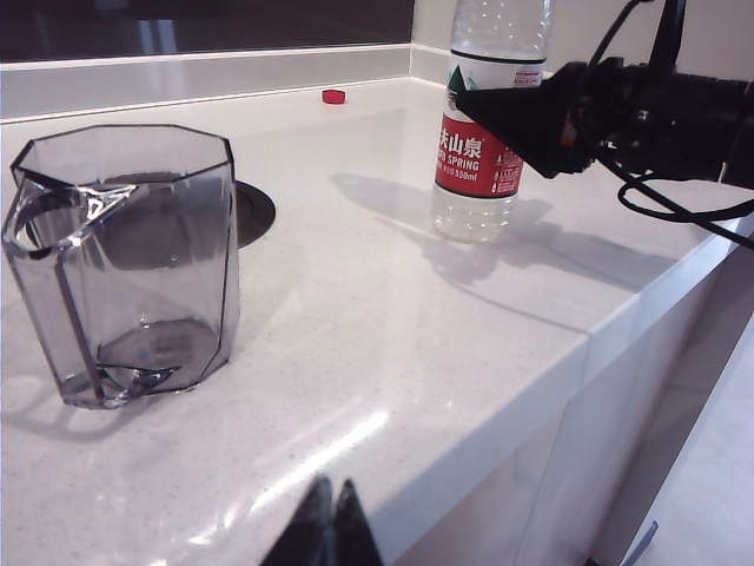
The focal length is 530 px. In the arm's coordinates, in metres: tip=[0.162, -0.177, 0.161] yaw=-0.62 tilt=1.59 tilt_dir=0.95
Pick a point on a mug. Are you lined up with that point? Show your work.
Mug: pixel (130, 261)
Going straight down, the gripper lands: below the picture
Offset right in the picture ≈ -0.082 m
Offset up in the picture ≈ 0.105 m
Picture right, in the arm's axes = (cos(yaw), sin(yaw)) = (cos(-0.62), sin(-0.62)) = (0.814, -0.581)
Picture up, in the arm's axes = (-sin(yaw), cos(yaw)) = (0.581, 0.814)
Move = offset right × picture right + offset up × picture up = -0.082 × (0.814, -0.581) + 0.105 × (0.581, 0.814) = (-0.006, 0.133) m
New position = tip + move = (0.162, -0.177) + (-0.006, 0.133) = (0.156, -0.044) m
Distance to move = √((-0.006)² + 0.133²) = 0.133 m
Lined up (within 0.02 m)? 0.133 ≥ 0.02, so no
